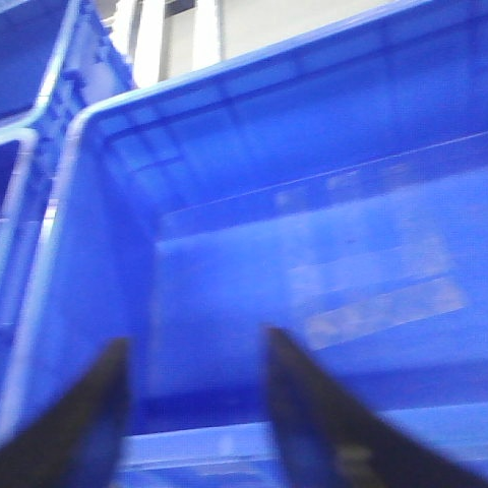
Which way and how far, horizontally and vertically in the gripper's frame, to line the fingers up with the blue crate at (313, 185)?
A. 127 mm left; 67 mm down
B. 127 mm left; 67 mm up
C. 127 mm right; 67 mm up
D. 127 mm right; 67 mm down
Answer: D.
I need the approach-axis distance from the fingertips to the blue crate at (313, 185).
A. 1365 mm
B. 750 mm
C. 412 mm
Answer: C.
